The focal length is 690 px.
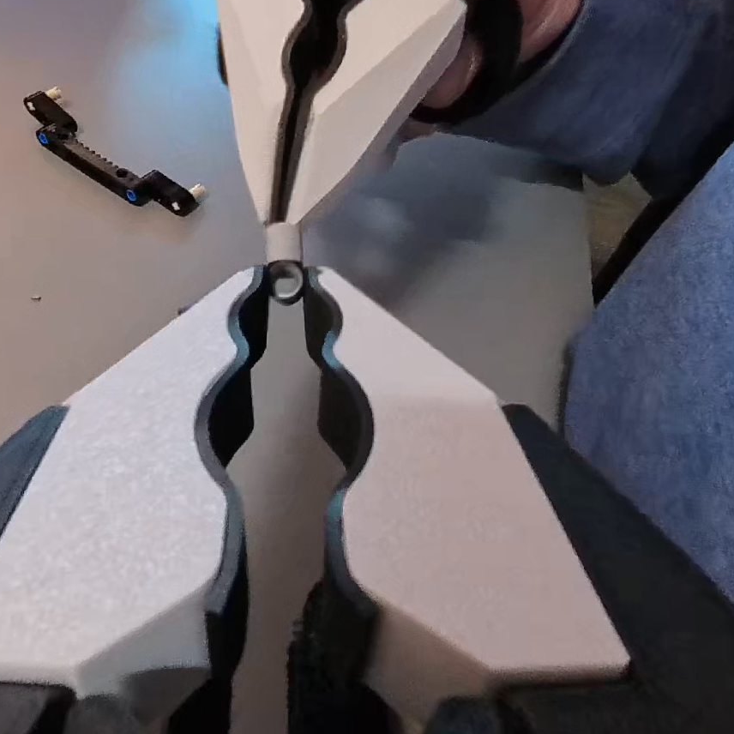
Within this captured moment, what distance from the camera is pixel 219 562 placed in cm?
7.2

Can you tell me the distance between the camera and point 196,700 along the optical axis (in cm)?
17.1

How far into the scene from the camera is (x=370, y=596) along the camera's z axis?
0.232 feet

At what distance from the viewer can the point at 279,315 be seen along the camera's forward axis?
0.832 feet

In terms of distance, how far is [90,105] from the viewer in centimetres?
29.5

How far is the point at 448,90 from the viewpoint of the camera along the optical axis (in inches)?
8.46

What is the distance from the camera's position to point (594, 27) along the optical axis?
0.857ft

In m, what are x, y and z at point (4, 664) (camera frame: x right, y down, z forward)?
(-0.034, 0.027, 0.061)

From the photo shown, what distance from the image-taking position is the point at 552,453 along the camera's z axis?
0.297 ft

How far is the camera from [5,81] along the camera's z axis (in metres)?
0.289
